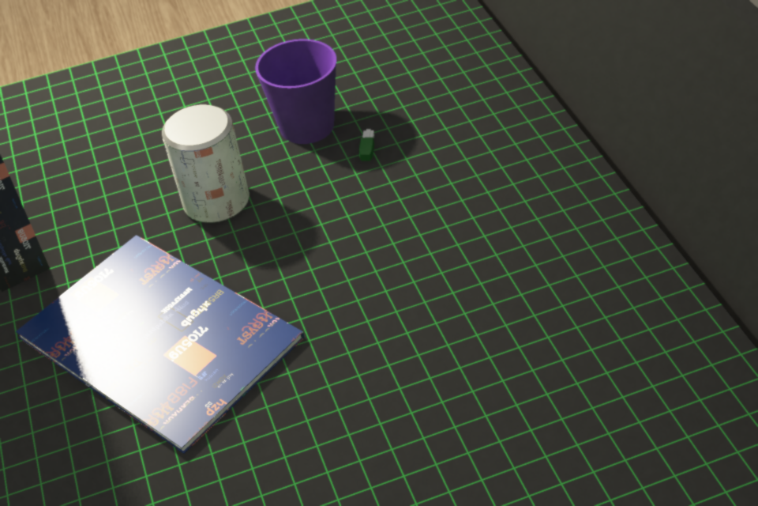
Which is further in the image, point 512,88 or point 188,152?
point 512,88

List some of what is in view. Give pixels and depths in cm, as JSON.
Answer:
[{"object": "plug", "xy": [366, 145], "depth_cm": 127.1}, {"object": "can", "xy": [206, 163], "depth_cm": 115.8}]

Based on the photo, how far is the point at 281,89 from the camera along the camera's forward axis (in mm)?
1234

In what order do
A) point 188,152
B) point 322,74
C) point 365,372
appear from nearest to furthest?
point 365,372 < point 188,152 < point 322,74

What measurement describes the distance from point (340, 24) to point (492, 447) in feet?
2.265

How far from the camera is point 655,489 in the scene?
3.086ft

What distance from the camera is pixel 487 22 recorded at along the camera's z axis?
1440 mm

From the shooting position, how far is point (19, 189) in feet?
4.242

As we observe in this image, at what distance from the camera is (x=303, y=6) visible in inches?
59.29

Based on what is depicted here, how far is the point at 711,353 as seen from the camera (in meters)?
1.035

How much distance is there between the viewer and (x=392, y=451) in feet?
3.252

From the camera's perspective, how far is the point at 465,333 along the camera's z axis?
107.9 centimetres

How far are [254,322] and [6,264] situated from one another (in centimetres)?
27.5

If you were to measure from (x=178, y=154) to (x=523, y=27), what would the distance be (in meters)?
0.485

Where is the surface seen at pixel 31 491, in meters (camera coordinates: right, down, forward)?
(-0.309, 0.212, 0.997)

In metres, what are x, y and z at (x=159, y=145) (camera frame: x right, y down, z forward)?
(-0.259, -0.127, 1.326)

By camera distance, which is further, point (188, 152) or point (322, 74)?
point (322, 74)

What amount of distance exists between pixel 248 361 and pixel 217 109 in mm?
283
